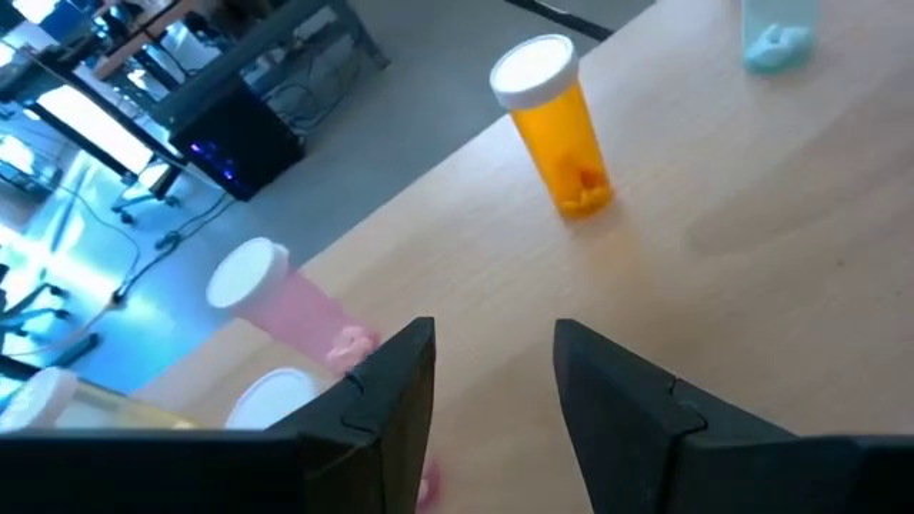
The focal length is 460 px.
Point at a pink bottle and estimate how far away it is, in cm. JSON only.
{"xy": [289, 301], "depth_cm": 14.8}
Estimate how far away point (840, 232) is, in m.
0.13
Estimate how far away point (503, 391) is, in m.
0.15
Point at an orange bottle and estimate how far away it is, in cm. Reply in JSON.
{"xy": [556, 123], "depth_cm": 14.6}
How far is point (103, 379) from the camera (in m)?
2.20
